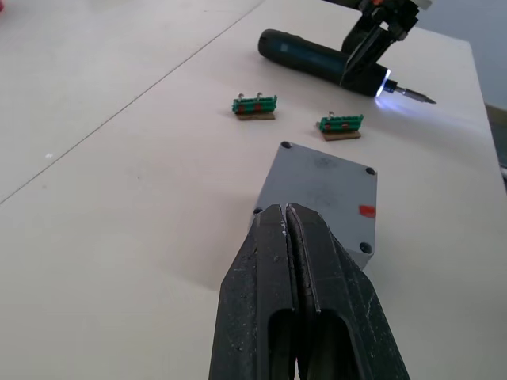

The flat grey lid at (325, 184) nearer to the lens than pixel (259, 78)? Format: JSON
{"answer": true}
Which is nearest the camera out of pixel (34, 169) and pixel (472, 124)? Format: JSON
{"answer": "pixel (34, 169)"}
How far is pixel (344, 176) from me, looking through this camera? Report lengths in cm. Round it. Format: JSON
{"answer_cm": 21}
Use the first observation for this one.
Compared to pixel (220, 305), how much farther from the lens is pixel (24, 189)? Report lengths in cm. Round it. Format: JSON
{"answer_cm": 18}
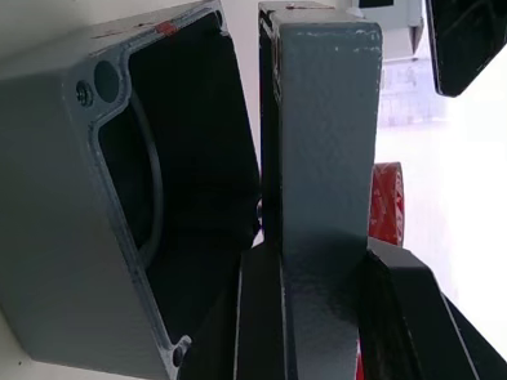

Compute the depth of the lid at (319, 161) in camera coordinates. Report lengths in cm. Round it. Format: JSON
{"answer_cm": 8}
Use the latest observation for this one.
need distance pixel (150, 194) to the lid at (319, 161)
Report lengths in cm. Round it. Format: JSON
{"answer_cm": 10}
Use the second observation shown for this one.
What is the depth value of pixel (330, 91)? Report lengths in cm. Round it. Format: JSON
{"answer_cm": 8}
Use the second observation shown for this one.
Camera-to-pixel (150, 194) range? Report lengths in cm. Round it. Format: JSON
{"answer_cm": 17}
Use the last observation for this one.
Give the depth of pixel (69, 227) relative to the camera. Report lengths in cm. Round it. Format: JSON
{"answer_cm": 10}
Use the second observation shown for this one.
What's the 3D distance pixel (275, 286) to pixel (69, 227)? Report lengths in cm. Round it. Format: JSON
{"answer_cm": 5}
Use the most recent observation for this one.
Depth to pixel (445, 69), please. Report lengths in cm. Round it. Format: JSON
{"answer_cm": 16}
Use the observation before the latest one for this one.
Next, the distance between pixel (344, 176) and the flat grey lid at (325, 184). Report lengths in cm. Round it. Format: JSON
{"answer_cm": 2}
